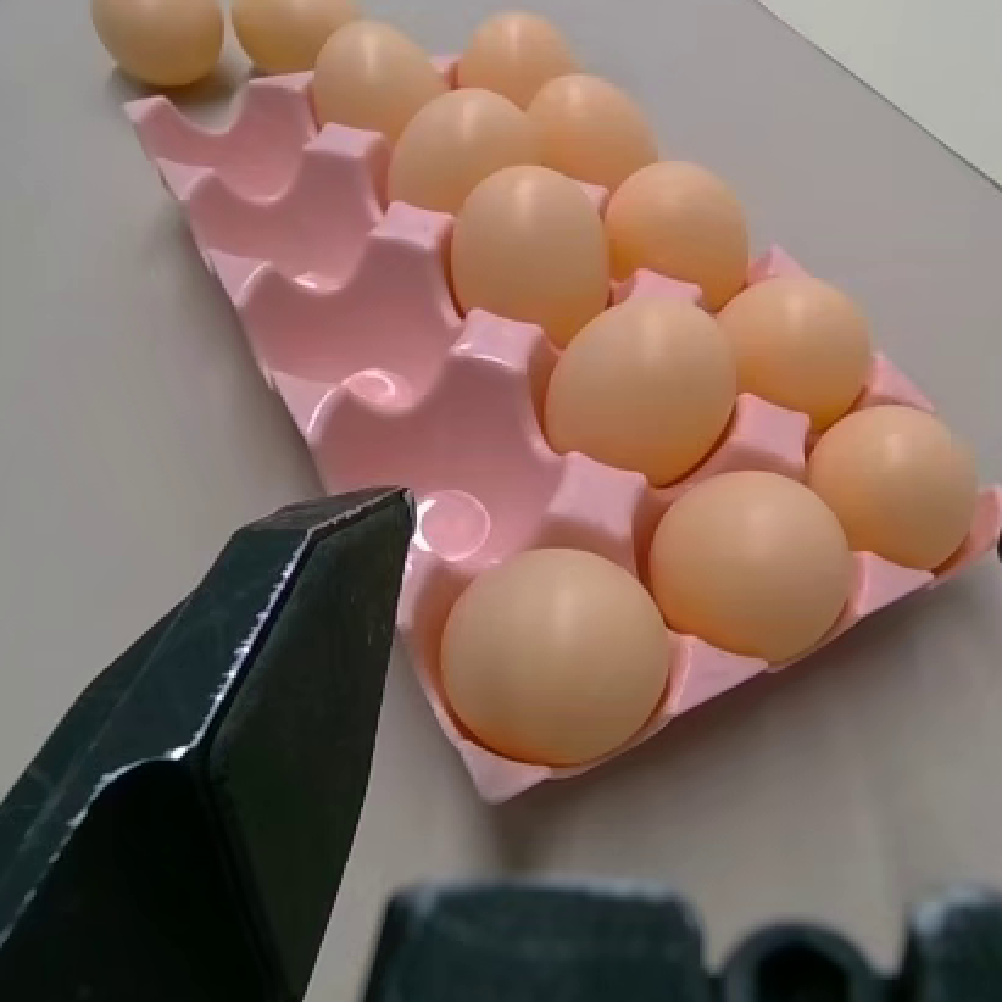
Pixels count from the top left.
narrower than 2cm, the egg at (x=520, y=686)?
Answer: no
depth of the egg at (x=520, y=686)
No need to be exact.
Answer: About 16cm.
